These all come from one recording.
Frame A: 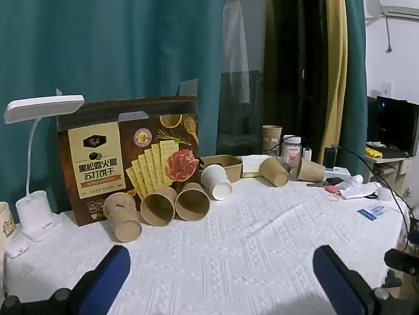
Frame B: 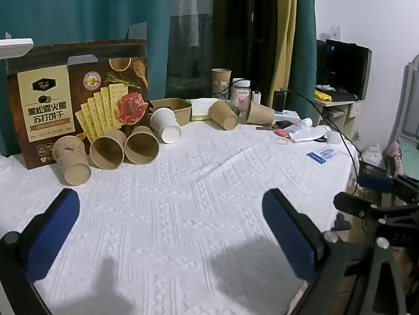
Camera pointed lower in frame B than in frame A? Yes
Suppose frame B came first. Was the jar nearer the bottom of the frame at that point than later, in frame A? No
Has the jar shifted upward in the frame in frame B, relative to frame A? Yes
